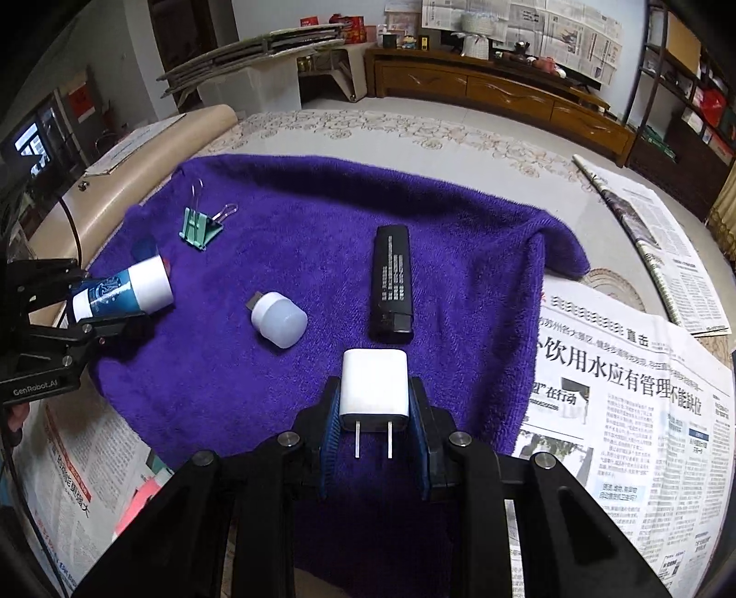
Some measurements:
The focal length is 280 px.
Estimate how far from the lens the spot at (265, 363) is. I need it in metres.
roughly 0.142 metres

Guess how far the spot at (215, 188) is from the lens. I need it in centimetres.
roughly 23.0 centimetres

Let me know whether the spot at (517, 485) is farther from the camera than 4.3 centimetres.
yes

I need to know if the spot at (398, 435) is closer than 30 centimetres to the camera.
yes

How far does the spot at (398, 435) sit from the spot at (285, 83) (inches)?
roughly 64.5 inches

